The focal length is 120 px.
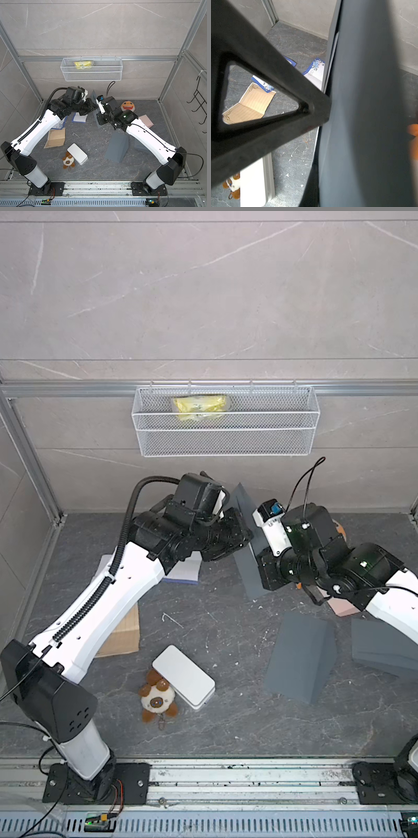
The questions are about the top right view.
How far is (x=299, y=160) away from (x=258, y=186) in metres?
0.12

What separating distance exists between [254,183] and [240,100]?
11.83 inches

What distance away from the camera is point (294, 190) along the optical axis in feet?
1.10

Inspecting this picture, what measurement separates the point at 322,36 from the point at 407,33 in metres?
0.33

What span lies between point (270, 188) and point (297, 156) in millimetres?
101

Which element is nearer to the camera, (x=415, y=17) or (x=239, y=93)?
(x=415, y=17)

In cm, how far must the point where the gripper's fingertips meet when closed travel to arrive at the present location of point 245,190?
32.2

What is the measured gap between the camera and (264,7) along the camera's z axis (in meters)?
0.62

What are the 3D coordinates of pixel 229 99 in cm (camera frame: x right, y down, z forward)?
(-34.4, -1.3, 49.0)

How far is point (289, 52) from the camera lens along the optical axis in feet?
1.77

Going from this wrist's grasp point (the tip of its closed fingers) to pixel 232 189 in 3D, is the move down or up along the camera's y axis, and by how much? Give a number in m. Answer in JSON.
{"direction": "down", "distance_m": 0.173}

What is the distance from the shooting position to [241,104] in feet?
1.54

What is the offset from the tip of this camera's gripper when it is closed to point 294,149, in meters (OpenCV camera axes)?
(-0.070, 0.086, 0.285)

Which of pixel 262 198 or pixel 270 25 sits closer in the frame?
pixel 262 198

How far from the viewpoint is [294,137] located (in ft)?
0.21

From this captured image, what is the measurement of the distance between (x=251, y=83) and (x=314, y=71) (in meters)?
0.27

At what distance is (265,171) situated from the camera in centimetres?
34.2

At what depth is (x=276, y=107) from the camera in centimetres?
44.6

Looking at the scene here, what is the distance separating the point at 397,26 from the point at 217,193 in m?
0.74

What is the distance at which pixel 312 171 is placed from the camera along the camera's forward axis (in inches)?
3.31

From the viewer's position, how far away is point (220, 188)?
36.6cm

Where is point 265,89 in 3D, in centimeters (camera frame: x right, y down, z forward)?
(-19.8, -5.2, 48.0)

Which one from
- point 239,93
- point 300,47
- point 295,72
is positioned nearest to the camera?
point 295,72

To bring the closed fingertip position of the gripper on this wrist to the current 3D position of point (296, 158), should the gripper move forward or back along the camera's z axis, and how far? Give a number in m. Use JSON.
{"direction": "forward", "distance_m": 0.273}

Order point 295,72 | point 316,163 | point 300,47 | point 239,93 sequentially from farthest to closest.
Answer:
point 300,47, point 239,93, point 316,163, point 295,72

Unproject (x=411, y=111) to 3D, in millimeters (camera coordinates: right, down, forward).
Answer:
(320, 24, 366)
